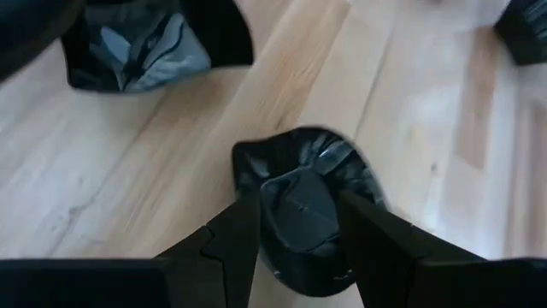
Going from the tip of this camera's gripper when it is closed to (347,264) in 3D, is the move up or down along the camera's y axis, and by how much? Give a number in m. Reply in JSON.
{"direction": "down", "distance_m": 0.039}

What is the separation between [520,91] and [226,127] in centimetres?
34.0

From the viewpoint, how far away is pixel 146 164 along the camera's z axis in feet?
0.477

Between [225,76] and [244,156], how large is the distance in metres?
0.063

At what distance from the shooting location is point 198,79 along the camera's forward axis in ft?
0.551

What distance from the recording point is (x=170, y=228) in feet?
0.466

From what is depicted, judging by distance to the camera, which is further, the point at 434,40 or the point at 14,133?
the point at 434,40

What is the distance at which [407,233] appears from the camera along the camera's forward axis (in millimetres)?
69

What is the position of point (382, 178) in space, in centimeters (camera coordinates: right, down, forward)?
(7.9, 1.6, 20.3)

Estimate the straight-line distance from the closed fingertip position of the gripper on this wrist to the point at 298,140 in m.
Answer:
0.050

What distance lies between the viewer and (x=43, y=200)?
0.125 m

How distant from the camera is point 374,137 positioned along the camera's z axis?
0.209 meters

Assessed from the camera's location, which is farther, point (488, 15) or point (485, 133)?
point (488, 15)

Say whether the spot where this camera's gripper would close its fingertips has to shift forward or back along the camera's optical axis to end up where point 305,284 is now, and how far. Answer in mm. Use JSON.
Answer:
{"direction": "forward", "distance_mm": 26}

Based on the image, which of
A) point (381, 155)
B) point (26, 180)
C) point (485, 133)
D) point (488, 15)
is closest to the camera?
point (26, 180)

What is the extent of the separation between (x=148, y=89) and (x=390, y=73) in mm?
190

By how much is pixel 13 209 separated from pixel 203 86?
108 mm

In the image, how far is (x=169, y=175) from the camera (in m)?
0.148

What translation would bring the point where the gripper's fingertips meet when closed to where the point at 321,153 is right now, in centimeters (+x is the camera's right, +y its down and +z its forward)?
(1.5, -2.1, 4.2)

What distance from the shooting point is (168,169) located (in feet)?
0.487

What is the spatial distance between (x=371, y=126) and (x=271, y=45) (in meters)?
0.095

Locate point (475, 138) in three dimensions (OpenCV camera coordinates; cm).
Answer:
(18.7, -1.7, 25.5)

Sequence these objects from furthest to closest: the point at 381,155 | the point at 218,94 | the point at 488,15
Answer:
the point at 488,15
the point at 381,155
the point at 218,94

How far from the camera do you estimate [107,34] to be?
0.494ft

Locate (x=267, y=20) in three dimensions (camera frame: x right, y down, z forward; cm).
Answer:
(-0.6, -9.8, 19.8)

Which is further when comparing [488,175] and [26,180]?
[488,175]

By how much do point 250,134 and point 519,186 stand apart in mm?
268
